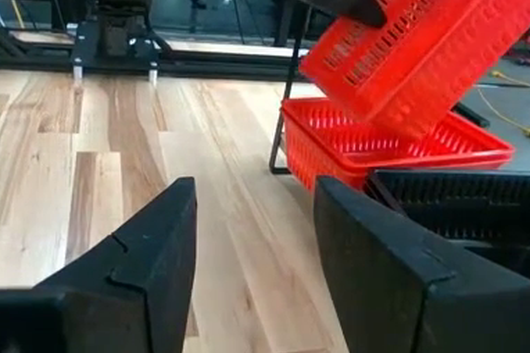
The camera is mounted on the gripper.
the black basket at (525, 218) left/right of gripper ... Right.
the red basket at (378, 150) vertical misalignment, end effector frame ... Down: 12.2 cm.
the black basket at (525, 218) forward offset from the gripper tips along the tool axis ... 17.3 cm.
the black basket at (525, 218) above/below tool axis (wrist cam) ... Down: 12.0 cm.
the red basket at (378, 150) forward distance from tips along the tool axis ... 29.0 cm.
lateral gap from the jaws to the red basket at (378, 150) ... Right: 14.0 cm.
